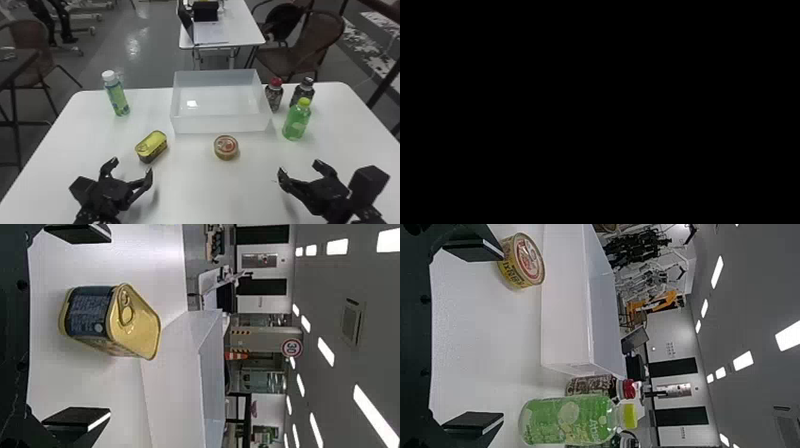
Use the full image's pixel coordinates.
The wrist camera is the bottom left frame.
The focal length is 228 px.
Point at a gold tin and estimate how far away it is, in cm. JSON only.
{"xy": [110, 321], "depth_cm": 18.5}
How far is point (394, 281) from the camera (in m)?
2.931
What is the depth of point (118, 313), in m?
0.197
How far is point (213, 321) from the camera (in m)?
0.456
